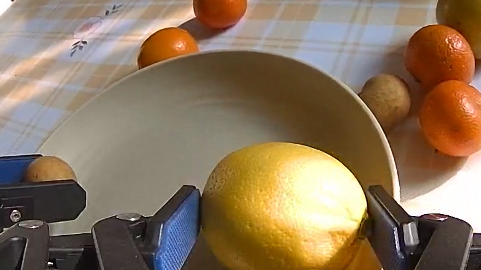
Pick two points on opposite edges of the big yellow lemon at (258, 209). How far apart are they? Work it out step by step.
Actual size ≈ 4.7 cm
Edge pixels: (202, 197), (360, 233)
Size in pixels = √((360 − 202)² + (233 − 197)²) = 162 px
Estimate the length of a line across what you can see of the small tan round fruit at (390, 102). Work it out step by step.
Actual size ≈ 2.5 cm
Edge pixels: (372, 76), (403, 119)
Size in pixels = √((403 − 372)² + (119 − 76)²) = 53 px
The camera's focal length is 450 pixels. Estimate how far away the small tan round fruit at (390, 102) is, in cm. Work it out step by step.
Depth = focal length × actual size ÷ size in pixels = 450 × 2.5 ÷ 53 = 21.2 cm
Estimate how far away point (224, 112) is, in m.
0.246
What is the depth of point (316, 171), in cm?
12.6
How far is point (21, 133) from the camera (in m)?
0.293
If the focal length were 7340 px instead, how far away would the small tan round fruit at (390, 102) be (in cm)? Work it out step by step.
Depth = focal length × actual size ÷ size in pixels = 7340 × 2.5 ÷ 53 = 346.2 cm
